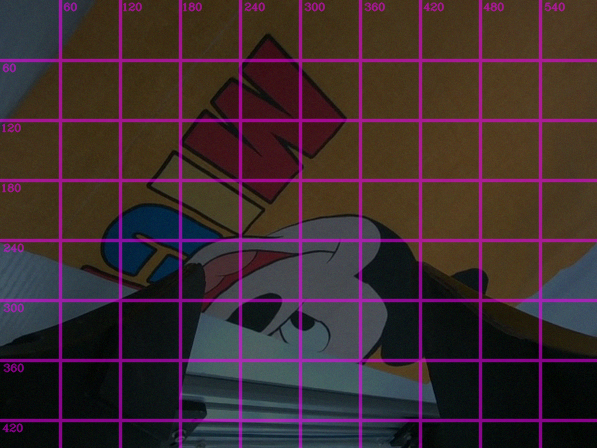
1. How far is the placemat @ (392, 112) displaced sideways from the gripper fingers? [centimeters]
right: 5.7cm
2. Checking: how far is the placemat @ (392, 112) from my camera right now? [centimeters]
24.1cm
